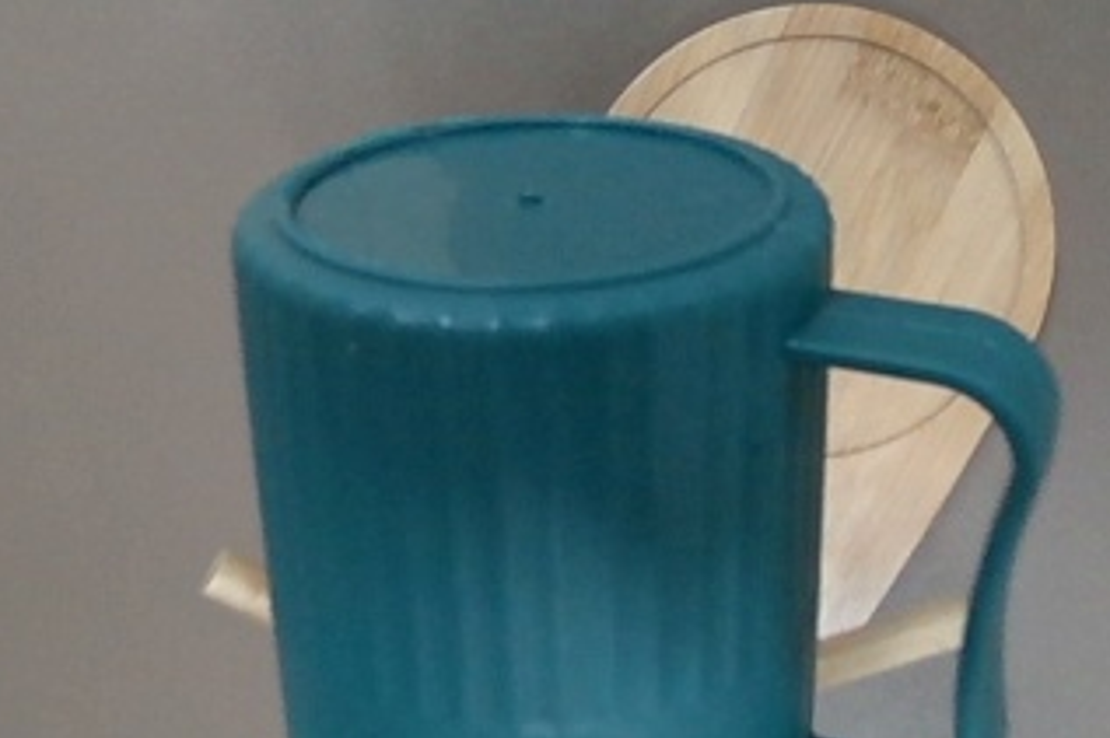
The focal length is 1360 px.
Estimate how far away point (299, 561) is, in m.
0.173
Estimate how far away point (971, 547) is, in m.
0.402
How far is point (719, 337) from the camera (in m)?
0.153
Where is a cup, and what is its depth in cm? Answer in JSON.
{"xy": [544, 344], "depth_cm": 14.8}
